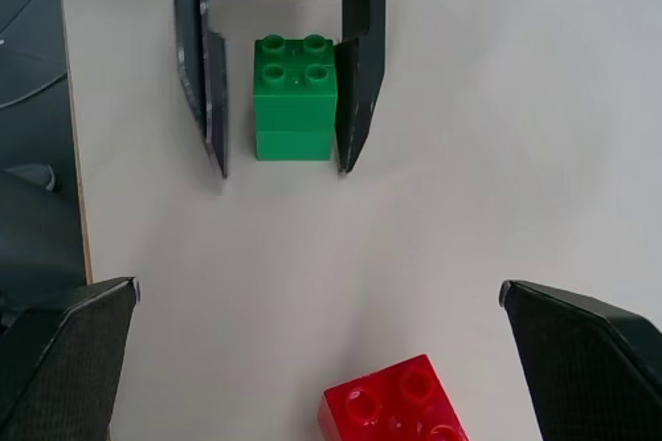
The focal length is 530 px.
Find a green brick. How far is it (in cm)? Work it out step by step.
Location: (295, 97)
Opposite edges: (295, 39), (295, 159)
Size in pixels = 159 - 39 = 120 px
True size ≈ 4.5 cm
Depth = focal length × true size / size in pixels = 530 × 4.5 / 120 = 19.9 cm
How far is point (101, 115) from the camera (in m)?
0.227
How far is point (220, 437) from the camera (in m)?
0.163
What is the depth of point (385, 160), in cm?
21.5
